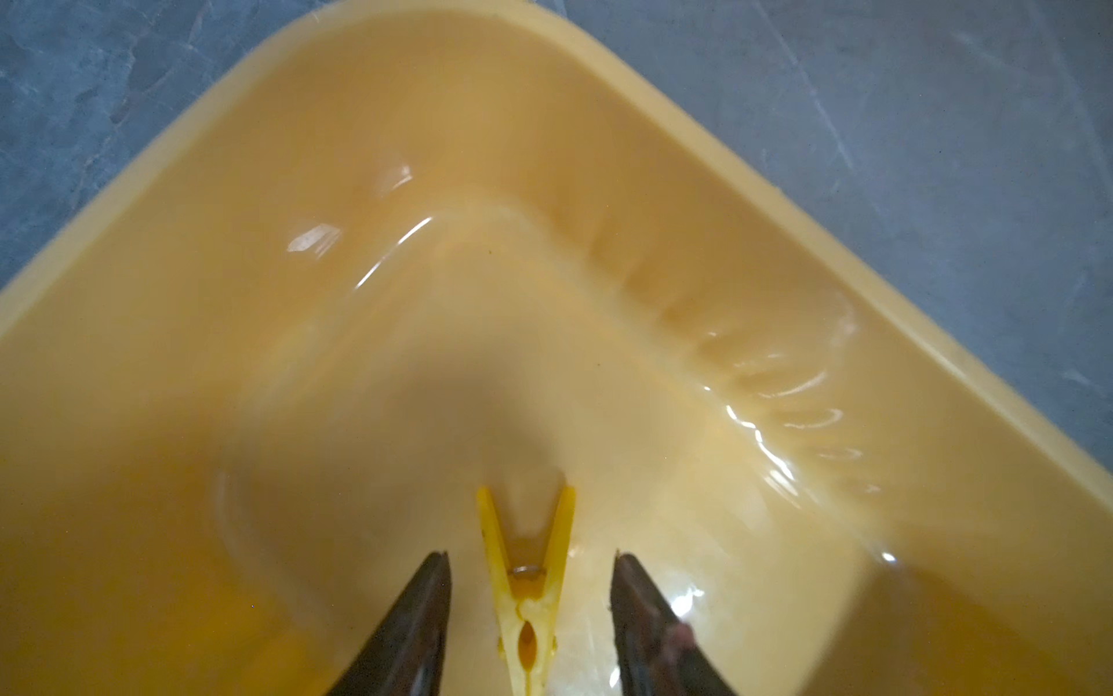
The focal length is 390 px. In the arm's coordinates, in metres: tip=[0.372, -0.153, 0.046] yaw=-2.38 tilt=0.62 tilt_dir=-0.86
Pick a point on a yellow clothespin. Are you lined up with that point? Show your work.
Yellow clothespin: at (527, 609)
Where the gripper would land if it went straight down: (535, 534)
Offset right in the picture ≈ -0.002 m
Offset up in the picture ≈ -0.015 m
Picture right, in the arm's axes = (cos(yaw), sin(yaw)) = (cos(-2.38), sin(-2.38)) = (-0.724, -0.690)
Picture up, in the arm's axes = (-sin(yaw), cos(yaw)) = (0.690, -0.724)
Move = offset right × picture right + offset up × picture up = -0.002 × (-0.724, -0.690) + (-0.015) × (0.690, -0.724) = (-0.009, 0.012) m
Target = tip + move = (0.372, -0.153) + (-0.009, 0.012) = (0.363, -0.141) m
Length of the move = √((-0.009)² + 0.012²) = 0.015 m
Lined up (within 0.02 m)? 0.015 < 0.02, so yes
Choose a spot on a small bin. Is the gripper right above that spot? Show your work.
Small bin: at (421, 120)
Where the gripper would land if it went straight down: (535, 534)
Offset right in the picture ≈ -0.031 m
Offset up in the picture ≈ 0.105 m
Picture right, in the arm's axes = (cos(yaw), sin(yaw)) = (cos(-2.38), sin(-2.38)) = (-0.724, -0.690)
Picture up, in the arm's axes = (-sin(yaw), cos(yaw)) = (0.690, -0.724)
Move = offset right × picture right + offset up × picture up = -0.031 × (-0.724, -0.690) + 0.105 × (0.690, -0.724) = (0.095, -0.055) m
Target = tip + move = (0.372, -0.153) + (0.095, -0.055) = (0.467, -0.208) m
Length of the move = √(0.095² + (-0.055)²) = 0.110 m
Lined up (within 0.02 m)? 0.110 ≥ 0.02, so no
